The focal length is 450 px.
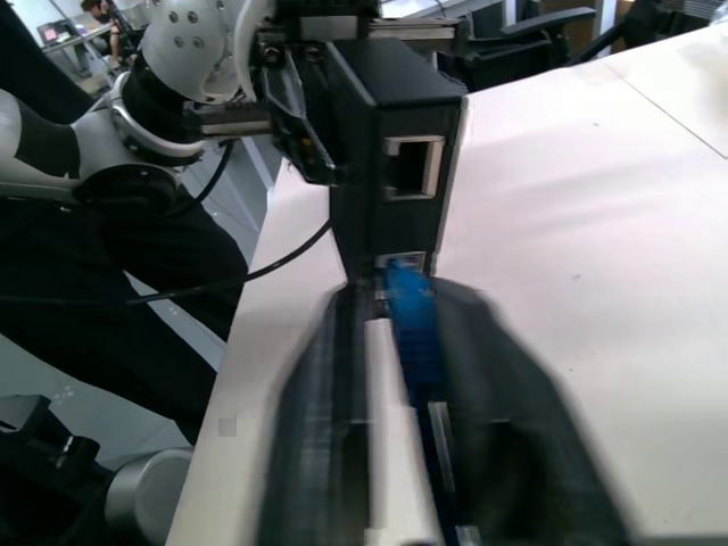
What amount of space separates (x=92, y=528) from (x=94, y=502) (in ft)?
0.06

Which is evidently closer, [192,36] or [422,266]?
[422,266]

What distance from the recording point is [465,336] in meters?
0.07

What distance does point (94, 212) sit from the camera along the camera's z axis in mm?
300

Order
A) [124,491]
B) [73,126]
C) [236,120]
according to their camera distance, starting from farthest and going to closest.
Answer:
[124,491]
[73,126]
[236,120]

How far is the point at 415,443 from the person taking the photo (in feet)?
0.24

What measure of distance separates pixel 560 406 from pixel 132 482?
0.42 meters

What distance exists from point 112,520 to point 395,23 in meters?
0.43

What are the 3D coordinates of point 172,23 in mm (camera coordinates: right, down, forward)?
(-91, -123, 219)

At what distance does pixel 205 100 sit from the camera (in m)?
0.26

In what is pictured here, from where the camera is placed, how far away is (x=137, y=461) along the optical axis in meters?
0.40

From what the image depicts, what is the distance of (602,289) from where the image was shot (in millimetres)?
272

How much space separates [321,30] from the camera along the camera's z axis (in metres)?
0.14

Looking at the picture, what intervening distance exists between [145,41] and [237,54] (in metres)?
0.12

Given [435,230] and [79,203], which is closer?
[435,230]

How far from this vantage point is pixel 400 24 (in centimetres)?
14.8

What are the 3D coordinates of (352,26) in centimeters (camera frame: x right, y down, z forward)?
(-0.2, -7.9, 14.3)
